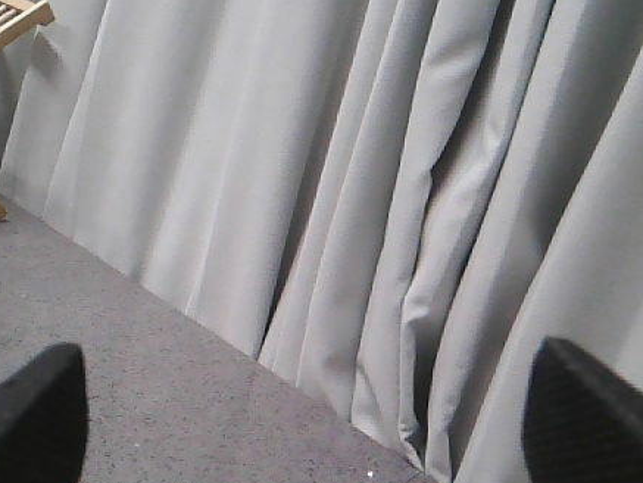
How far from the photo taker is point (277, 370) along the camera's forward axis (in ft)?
2.432

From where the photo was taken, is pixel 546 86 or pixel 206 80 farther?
pixel 206 80

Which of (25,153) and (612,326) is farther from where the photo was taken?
(25,153)

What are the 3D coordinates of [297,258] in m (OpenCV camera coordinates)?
(-0.024, 0.017, 0.735)

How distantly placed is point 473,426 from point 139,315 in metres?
0.364

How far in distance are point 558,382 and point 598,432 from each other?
12mm

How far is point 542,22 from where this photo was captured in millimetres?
559

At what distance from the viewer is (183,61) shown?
0.807m

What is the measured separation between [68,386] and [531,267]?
21.00 inches

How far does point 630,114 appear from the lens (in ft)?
1.732

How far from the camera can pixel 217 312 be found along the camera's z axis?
30.97 inches

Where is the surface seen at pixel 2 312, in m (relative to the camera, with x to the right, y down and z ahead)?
(-0.306, 0.068, 0.699)

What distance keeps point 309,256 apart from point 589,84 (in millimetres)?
298

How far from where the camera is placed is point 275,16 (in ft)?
2.299

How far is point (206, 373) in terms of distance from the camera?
0.705 m

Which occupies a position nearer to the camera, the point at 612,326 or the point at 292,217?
the point at 612,326

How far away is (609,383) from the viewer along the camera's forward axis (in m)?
0.099

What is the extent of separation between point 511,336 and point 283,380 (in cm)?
24.7

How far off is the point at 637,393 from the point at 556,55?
495 millimetres

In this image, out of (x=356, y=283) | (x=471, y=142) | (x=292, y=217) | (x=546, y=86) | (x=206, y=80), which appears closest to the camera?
(x=546, y=86)

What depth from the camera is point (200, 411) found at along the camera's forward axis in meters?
0.640

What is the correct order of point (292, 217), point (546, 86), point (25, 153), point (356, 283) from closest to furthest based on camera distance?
point (546, 86) → point (356, 283) → point (292, 217) → point (25, 153)

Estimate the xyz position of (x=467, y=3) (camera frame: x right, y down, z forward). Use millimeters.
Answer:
(121, -197, 587)
